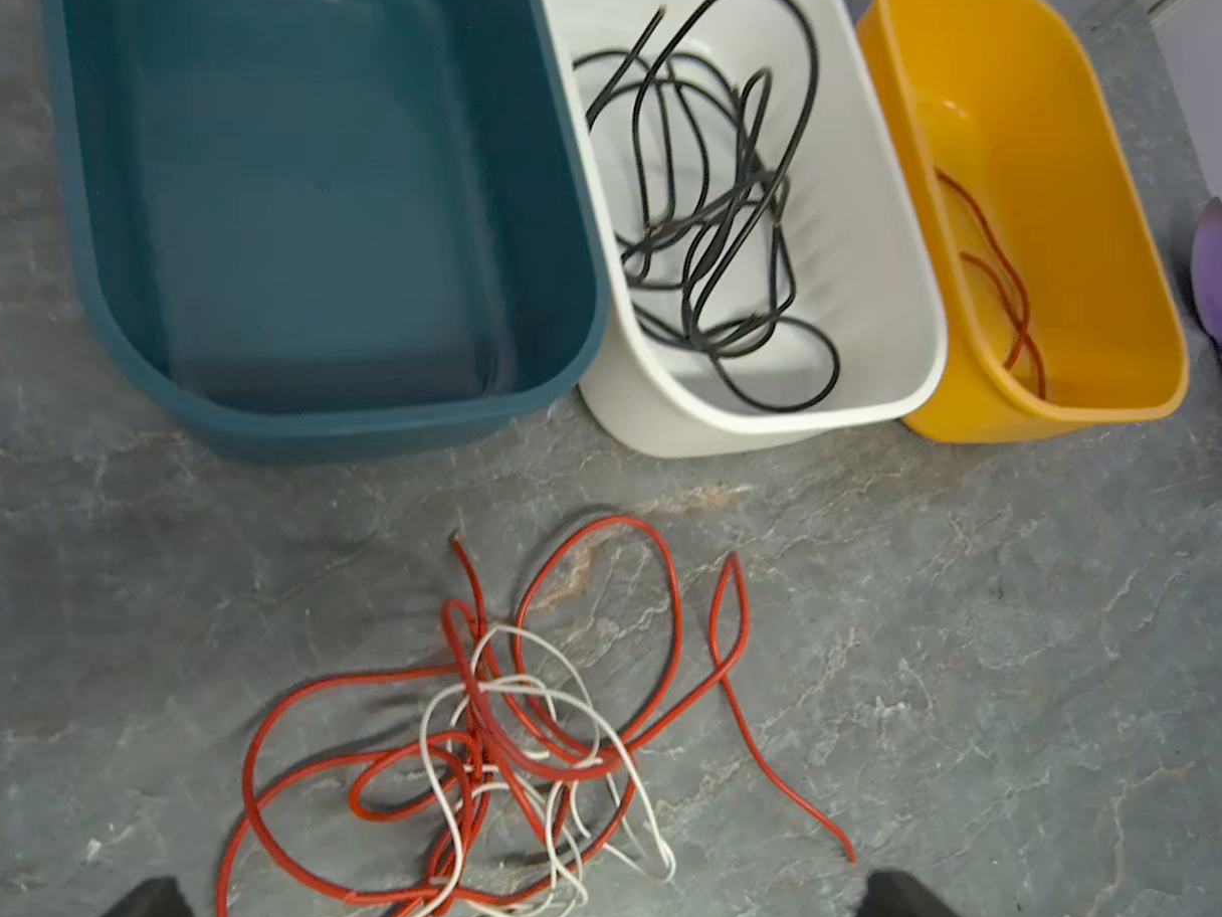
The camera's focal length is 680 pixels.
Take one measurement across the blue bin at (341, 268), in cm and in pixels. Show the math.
Real size ≈ 16.6 cm
Edge pixels: (69, 215), (577, 151)
Apparent size = sqrt((577 - 69)^2 + (215 - 151)^2) = 512 px
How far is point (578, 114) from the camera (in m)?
0.253
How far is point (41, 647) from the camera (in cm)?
21.8
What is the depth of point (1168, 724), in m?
0.386
